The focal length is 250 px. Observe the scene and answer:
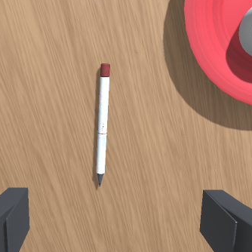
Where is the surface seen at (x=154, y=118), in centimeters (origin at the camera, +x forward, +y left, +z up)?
(28.7, -3.1, 0.8)

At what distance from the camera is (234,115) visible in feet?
0.971

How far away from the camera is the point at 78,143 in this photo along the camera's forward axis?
0.931 ft

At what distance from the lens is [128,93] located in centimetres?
27.8

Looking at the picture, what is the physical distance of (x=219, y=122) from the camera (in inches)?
11.66

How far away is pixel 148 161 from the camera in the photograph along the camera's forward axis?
0.298 meters

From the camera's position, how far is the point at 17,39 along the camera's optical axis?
25.2 centimetres

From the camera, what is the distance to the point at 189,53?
27.6 cm

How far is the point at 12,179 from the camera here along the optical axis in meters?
0.284
